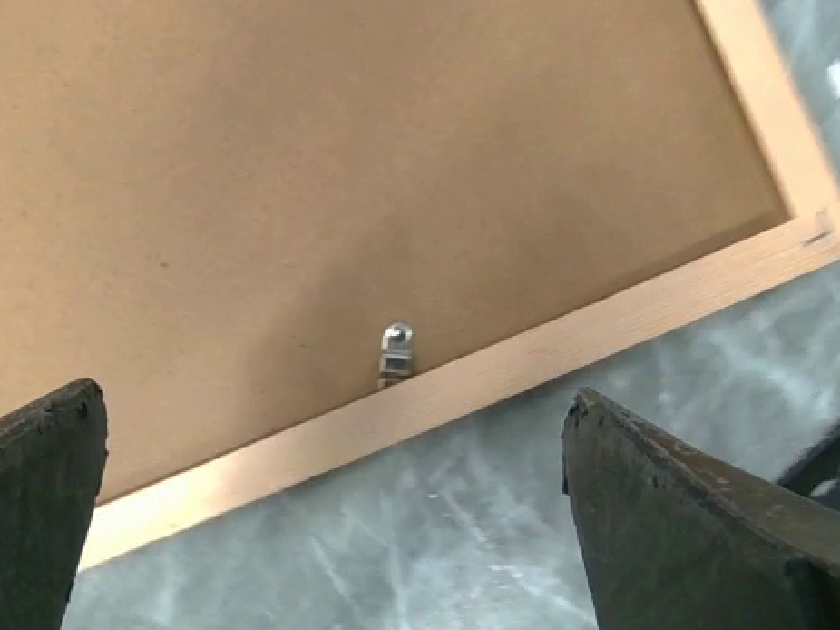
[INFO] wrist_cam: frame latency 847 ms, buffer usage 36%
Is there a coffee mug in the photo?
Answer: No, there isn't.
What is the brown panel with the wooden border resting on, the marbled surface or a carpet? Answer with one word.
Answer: Surface
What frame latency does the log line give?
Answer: 847 ms
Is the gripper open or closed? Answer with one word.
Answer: Open
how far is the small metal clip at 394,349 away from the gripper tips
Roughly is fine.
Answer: 7 centimetres.
